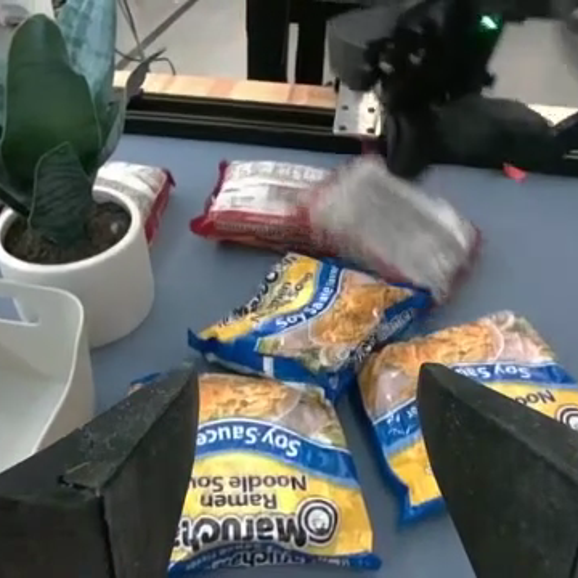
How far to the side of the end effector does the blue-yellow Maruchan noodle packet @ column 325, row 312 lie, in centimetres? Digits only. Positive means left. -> -3.0
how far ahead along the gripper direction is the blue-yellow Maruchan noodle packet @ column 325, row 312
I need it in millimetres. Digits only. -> 219
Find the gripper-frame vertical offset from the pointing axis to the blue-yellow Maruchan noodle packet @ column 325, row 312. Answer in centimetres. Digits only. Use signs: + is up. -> -7.2
